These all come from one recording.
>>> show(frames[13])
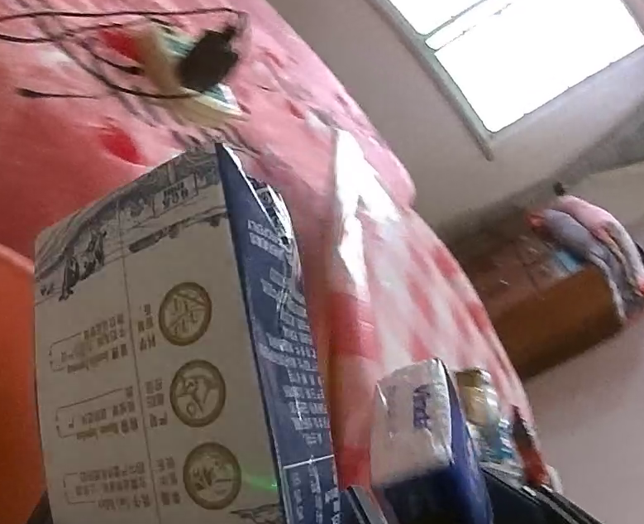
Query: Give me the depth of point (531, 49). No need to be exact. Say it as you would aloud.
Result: Two hundred sixty-five centimetres.
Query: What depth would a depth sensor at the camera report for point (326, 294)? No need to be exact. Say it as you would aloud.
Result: Thirty-two centimetres.
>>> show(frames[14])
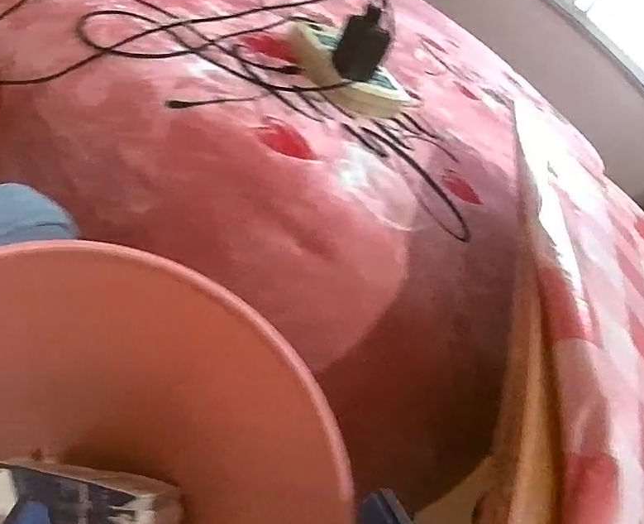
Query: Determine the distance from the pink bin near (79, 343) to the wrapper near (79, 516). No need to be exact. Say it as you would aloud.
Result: Eleven centimetres.
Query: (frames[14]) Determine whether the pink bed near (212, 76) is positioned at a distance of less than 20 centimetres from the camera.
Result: No.
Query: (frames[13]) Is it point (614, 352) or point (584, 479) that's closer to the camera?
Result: Point (584, 479).
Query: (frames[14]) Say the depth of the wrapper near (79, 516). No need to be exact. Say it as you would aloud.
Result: Twenty-four centimetres.
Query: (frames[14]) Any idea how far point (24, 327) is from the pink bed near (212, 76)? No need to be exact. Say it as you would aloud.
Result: Twenty-nine centimetres.
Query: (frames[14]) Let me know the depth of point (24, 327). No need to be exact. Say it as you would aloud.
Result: Twenty centimetres.
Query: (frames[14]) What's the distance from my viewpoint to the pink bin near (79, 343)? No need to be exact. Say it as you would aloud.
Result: Twenty-three centimetres.
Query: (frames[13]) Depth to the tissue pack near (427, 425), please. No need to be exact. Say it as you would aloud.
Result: Thirteen centimetres.
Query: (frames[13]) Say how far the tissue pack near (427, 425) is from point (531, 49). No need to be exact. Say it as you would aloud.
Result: Three hundred eleven centimetres.
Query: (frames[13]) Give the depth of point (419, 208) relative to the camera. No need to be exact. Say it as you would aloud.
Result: Two hundred ninety-two centimetres.
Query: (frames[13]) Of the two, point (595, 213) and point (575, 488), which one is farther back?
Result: Point (595, 213).
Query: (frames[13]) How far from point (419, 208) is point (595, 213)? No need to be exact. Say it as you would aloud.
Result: One hundred twenty-four centimetres.
